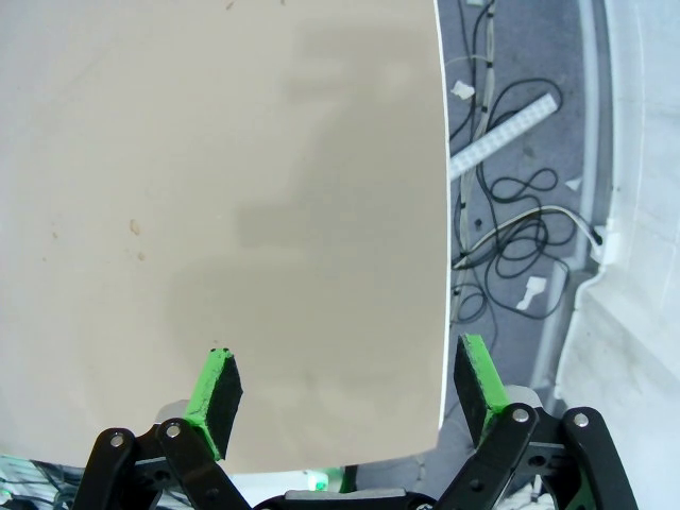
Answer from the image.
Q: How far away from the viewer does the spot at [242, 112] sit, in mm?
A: 226
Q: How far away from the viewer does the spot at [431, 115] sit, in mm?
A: 239
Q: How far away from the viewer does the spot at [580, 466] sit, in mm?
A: 79
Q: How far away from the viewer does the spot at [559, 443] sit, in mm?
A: 87
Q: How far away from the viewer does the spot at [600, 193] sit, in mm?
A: 1226
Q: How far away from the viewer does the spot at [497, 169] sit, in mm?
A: 1168
